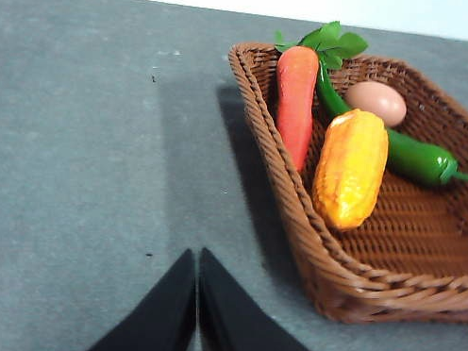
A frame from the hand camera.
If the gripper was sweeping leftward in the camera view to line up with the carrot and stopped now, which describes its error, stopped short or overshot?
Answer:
Overshot
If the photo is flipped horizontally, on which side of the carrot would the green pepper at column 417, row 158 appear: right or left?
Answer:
Left
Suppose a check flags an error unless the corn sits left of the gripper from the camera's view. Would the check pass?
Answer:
No
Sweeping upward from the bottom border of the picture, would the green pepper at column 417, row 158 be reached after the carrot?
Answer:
No
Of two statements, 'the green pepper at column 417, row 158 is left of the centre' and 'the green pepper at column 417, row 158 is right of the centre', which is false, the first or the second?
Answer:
The first
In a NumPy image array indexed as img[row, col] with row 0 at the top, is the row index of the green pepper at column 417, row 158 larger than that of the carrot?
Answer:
Yes
